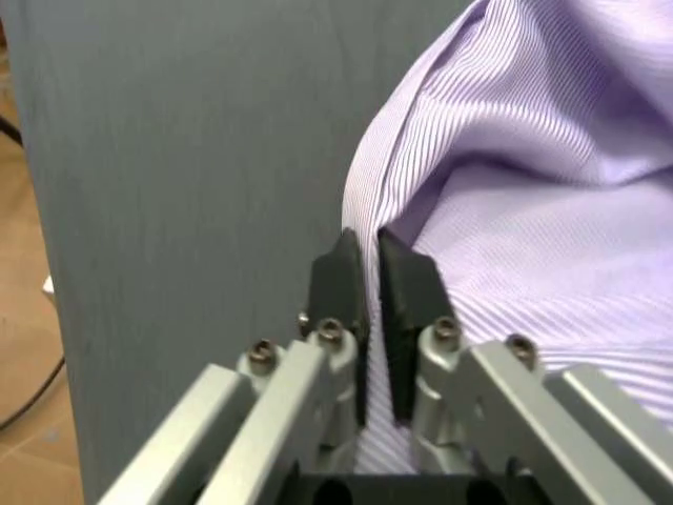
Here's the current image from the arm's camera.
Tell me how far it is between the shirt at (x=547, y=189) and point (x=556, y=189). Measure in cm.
0.5 centimeters

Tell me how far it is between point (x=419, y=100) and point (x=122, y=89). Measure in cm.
22.7 centimeters

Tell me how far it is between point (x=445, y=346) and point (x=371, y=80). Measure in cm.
18.7 centimeters

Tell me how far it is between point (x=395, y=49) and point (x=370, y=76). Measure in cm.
2.6 centimeters

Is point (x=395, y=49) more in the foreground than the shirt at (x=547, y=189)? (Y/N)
N

